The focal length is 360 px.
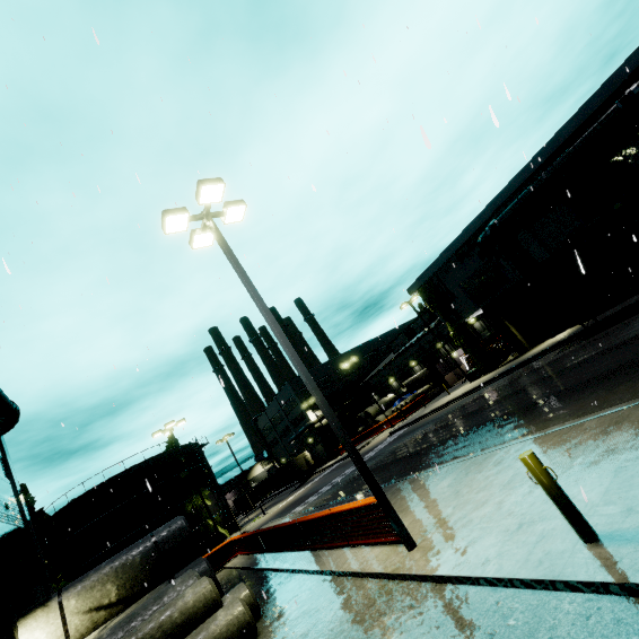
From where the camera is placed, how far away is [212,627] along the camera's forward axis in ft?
27.8

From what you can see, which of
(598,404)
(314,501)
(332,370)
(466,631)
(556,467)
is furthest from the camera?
(332,370)

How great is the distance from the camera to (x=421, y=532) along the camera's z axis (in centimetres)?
812

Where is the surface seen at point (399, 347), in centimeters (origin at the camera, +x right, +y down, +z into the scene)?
(1261, 447, 5750)

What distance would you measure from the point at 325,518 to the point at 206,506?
17209 millimetres

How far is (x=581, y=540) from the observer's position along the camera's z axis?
181 inches

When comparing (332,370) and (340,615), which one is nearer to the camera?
(340,615)

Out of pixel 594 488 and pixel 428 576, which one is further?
pixel 428 576

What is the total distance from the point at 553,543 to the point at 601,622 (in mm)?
1384

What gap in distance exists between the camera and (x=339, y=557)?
33.0 ft

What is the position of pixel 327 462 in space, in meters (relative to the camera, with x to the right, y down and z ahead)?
(1.41, 24.45, 61.42)

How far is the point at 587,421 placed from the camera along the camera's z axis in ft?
27.0

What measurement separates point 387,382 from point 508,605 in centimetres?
5376

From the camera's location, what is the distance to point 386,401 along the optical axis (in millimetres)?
53226

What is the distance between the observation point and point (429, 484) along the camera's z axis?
36.9 feet

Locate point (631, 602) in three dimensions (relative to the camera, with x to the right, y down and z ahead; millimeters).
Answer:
(3120, 2833, 3624)

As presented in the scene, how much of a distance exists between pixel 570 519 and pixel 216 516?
4548cm

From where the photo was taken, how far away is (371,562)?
27.0 feet

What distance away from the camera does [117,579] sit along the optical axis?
12.6m

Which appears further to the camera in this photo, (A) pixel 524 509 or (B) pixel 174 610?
(B) pixel 174 610

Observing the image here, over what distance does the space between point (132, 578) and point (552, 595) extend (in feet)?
45.8

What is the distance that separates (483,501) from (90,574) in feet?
45.3

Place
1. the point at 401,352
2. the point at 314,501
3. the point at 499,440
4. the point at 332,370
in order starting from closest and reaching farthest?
the point at 499,440
the point at 314,501
the point at 401,352
the point at 332,370
